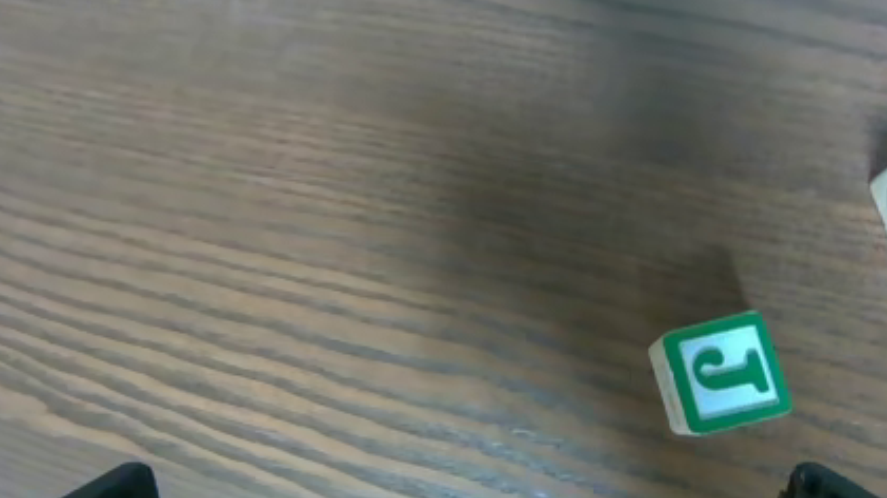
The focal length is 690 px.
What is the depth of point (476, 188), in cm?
24.9
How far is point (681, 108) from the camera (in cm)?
24.6
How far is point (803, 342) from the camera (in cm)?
22.3
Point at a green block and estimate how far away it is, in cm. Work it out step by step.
Pixel: (714, 357)
Edge pixels: (706, 324), (733, 426)
Size in pixels = √((733 - 706)² + (426 - 324)²) = 106 px
Physical size ≈ 2.9 cm
Depth = focal length · physical size / size in pixels = 690 · 2.9 / 106 = 18.9 cm
